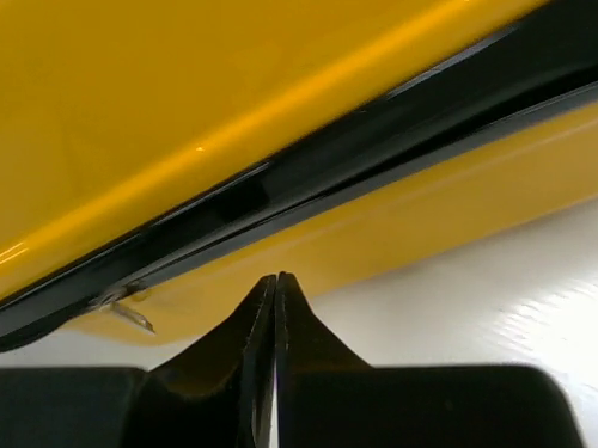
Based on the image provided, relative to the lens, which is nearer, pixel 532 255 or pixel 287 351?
pixel 287 351

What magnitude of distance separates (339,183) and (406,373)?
3.66 inches

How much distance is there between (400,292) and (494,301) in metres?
0.046

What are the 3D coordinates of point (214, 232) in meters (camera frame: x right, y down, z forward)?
(-0.024, 0.002, 0.135)

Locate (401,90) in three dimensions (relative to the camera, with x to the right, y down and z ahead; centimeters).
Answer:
(2.4, -3.1, 10.9)

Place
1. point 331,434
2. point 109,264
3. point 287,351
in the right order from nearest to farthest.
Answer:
point 331,434 < point 287,351 < point 109,264

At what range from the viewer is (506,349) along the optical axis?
0.222 metres

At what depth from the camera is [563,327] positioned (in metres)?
0.218

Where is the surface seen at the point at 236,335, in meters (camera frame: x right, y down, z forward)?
(-0.013, 0.022, 0.095)

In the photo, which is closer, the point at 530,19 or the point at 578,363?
the point at 530,19

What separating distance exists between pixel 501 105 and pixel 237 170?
6.6cm

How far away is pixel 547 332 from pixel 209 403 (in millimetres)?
219

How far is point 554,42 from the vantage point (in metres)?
0.100

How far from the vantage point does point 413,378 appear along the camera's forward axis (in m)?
0.033

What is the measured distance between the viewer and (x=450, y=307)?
239 millimetres

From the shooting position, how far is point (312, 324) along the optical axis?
0.102 metres

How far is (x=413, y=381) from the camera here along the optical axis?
33 mm

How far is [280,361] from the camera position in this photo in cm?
8.3

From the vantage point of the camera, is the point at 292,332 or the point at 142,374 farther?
the point at 292,332

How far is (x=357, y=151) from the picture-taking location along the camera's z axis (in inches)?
4.61

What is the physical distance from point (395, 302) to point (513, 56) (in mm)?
165

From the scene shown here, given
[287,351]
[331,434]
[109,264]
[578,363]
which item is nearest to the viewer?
[331,434]
